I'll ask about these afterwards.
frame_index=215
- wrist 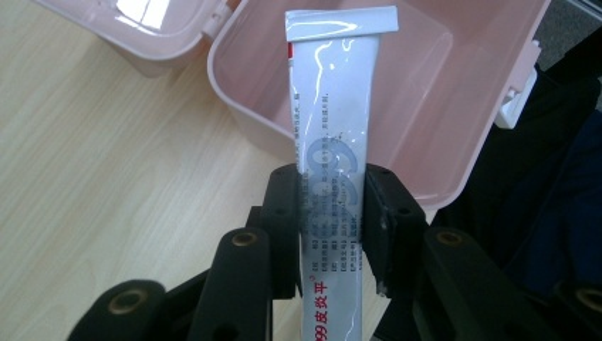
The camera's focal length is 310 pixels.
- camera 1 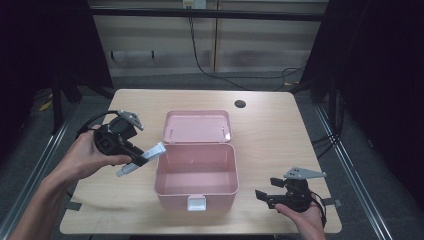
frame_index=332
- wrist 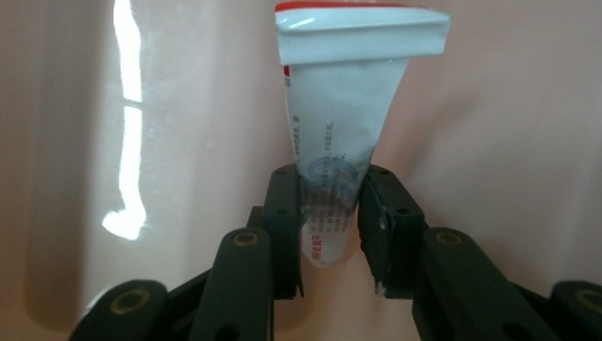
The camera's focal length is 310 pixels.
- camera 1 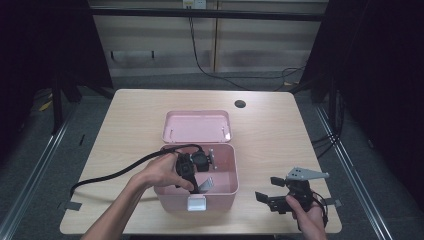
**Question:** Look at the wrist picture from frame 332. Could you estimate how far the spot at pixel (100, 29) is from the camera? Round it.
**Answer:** 5 in

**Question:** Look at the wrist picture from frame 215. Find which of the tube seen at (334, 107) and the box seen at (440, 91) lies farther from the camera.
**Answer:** the box

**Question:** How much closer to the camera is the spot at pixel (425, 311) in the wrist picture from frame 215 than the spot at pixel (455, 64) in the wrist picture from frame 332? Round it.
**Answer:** 4 in

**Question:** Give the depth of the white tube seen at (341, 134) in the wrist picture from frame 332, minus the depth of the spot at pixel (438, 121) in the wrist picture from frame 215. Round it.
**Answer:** -7 in

